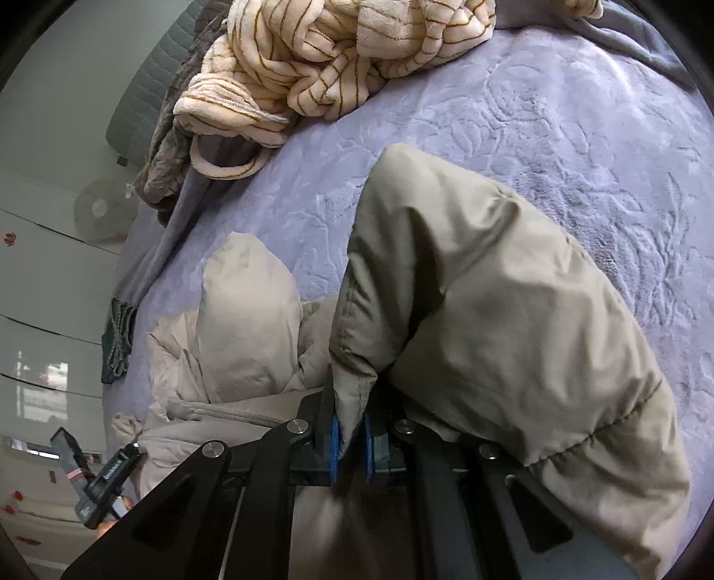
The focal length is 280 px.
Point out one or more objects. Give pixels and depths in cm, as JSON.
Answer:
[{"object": "jacket", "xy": [491, 312], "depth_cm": 6.0}, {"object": "hood", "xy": [250, 312], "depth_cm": 13.8}]

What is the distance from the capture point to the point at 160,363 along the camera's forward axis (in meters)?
0.219

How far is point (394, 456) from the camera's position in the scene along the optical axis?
2.69 inches

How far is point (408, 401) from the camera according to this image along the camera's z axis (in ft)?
0.279

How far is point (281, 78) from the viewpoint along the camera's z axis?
0.712ft

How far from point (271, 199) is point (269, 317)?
191 mm

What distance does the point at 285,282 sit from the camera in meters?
0.160

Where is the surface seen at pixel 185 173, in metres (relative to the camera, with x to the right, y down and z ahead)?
(-0.232, -0.183, 0.302)

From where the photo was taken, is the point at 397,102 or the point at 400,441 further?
the point at 397,102

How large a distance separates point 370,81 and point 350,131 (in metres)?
0.075

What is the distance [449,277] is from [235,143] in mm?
350

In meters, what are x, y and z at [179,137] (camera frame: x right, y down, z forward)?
(-0.223, -0.216, 0.254)

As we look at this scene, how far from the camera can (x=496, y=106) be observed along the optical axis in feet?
0.440

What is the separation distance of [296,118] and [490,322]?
1.175 feet

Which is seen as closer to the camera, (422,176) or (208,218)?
(422,176)

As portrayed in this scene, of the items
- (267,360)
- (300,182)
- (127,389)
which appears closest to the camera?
(267,360)

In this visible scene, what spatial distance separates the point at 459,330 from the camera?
0.212 ft

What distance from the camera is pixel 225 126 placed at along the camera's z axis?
21.8cm
